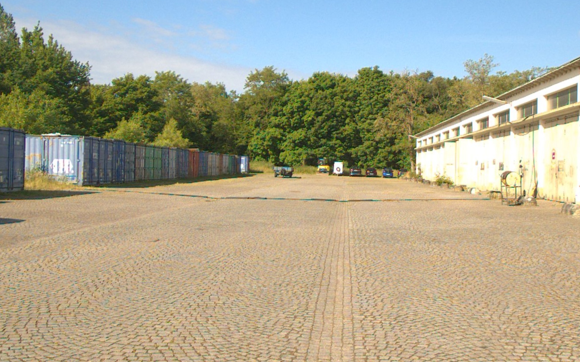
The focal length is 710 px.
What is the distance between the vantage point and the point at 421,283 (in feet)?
30.7

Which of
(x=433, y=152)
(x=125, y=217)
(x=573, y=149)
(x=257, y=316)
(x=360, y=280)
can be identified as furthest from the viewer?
(x=433, y=152)

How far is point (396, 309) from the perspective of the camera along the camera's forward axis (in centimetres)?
768

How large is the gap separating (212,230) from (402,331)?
954cm

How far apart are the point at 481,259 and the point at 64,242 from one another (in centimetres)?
749

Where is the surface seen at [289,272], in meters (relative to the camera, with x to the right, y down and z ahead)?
(0.00, 1.26, 10.20)

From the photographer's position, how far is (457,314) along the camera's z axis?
7347 mm

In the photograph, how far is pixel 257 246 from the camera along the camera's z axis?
13.0 metres

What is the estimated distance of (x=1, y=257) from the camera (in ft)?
36.0

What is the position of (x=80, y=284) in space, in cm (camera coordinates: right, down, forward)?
(-250, 118, 848)

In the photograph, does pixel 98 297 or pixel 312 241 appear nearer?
pixel 98 297

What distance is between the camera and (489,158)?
46.1 meters

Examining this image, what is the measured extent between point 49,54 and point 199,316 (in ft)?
256

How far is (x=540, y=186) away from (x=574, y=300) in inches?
1088

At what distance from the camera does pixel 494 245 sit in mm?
13707

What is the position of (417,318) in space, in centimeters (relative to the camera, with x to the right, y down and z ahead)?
(129, 133, 717)

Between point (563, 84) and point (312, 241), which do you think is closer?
point (312, 241)

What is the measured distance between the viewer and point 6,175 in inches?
1129

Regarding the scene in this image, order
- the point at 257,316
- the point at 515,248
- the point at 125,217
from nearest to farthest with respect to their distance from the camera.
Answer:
the point at 257,316 → the point at 515,248 → the point at 125,217

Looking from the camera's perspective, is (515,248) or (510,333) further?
(515,248)

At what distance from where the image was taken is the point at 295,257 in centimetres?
1185

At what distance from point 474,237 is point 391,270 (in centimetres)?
555

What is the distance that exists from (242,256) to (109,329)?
5388 millimetres
